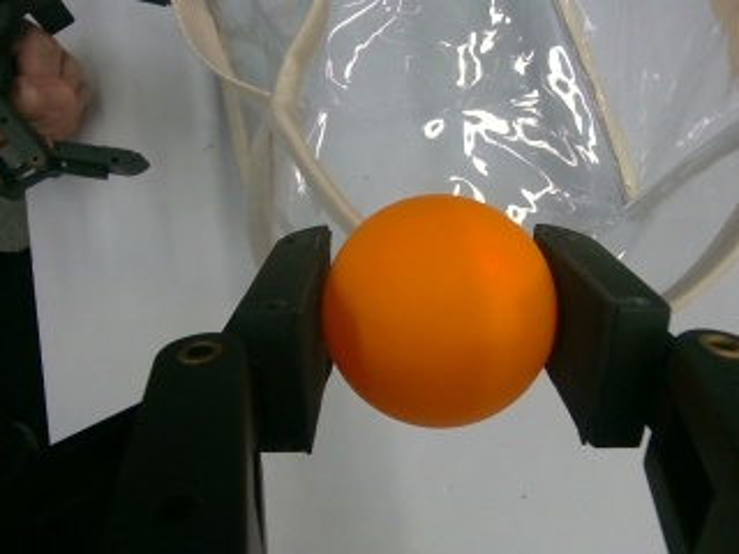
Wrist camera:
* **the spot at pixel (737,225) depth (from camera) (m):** 0.12
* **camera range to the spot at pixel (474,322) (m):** 0.08
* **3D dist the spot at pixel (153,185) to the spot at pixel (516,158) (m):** 0.25
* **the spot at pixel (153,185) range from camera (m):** 0.35
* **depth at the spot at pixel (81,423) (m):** 0.33
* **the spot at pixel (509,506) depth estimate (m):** 0.31
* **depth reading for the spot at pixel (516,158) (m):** 0.33
